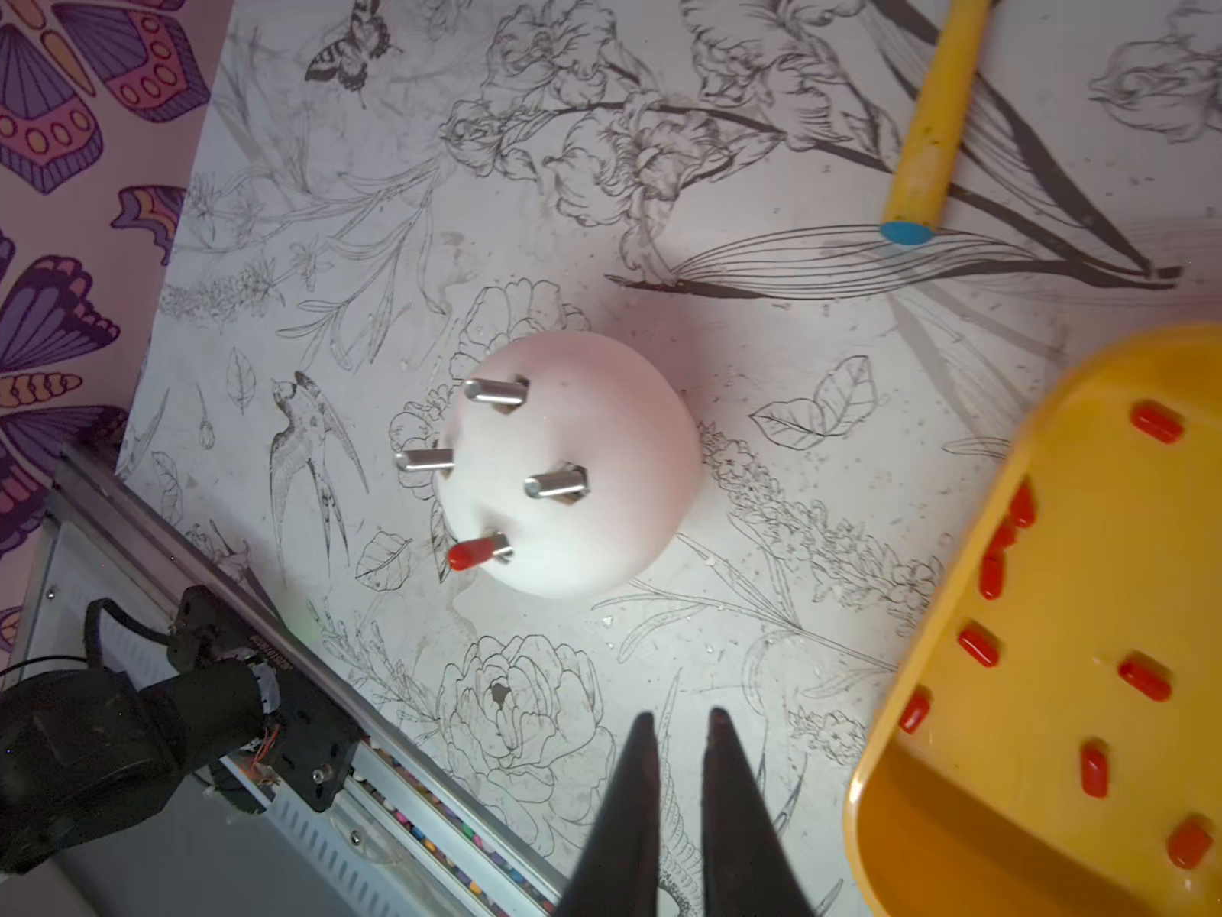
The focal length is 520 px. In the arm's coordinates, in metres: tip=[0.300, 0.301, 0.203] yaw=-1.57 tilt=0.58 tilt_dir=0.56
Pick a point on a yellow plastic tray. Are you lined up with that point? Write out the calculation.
Yellow plastic tray: at (1176, 558)
Where the gripper would land: (798, 557)
Error right in the image: about 0.161 m
Error up in the image: about 0.009 m
Image right, in the arm's axes = (cos(yaw), sin(yaw)) = (cos(-1.57), sin(-1.57)) = (0.001, -1.000)
Image up, in the arm's axes = (-sin(yaw), cos(yaw)) = (1.000, 0.001)
Move = error right * image right + error up * image up = 0.161 * (0.001, -1.000) + 0.009 * (1.000, 0.001) = (0.009, -0.161) m
Target = tip + move = (0.300, 0.301) + (0.009, -0.161) = (0.309, 0.140) m
Distance to move = sqrt(0.009^2 + (-0.161)^2) = 0.161 m
Lined up (within 0.02 m)? 0.161 >= 0.02, so no
